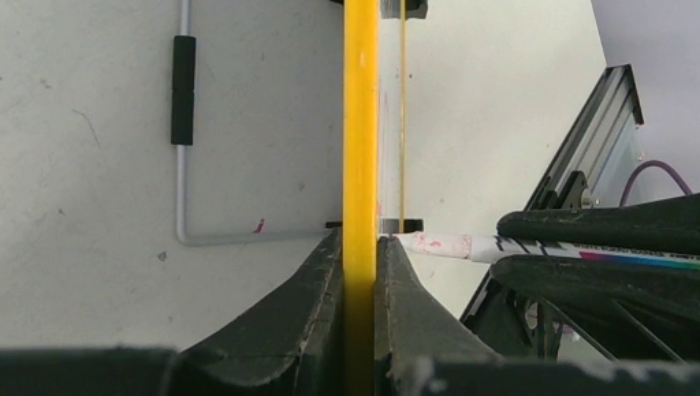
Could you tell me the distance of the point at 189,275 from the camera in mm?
302

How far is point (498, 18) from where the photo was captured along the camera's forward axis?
51.5 centimetres

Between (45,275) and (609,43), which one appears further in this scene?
(609,43)

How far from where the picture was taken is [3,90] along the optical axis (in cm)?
23.8

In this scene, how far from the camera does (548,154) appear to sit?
600 millimetres

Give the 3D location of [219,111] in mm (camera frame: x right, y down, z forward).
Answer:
(-67, -45, 311)

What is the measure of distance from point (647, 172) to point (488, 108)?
434 mm

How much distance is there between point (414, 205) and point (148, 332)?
0.702ft

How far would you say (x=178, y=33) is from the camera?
292mm

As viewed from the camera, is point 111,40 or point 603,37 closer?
point 111,40

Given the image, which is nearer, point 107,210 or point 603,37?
point 107,210

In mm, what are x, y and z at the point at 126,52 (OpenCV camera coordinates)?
(-102, -67, 273)

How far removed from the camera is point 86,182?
10.38 inches

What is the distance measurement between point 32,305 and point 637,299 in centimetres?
23.0

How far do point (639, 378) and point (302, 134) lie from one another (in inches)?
12.93

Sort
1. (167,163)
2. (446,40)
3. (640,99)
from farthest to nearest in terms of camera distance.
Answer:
(640,99) → (446,40) → (167,163)

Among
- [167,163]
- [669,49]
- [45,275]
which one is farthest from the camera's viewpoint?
[669,49]

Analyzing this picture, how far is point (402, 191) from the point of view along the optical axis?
42.2 centimetres

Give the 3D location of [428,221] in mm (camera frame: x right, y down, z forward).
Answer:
(60, 18, 448)

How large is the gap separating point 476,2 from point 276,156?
25.3cm

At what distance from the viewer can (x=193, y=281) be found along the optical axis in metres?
0.30

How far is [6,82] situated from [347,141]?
0.622ft

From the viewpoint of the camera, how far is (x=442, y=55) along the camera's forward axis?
45.5 centimetres
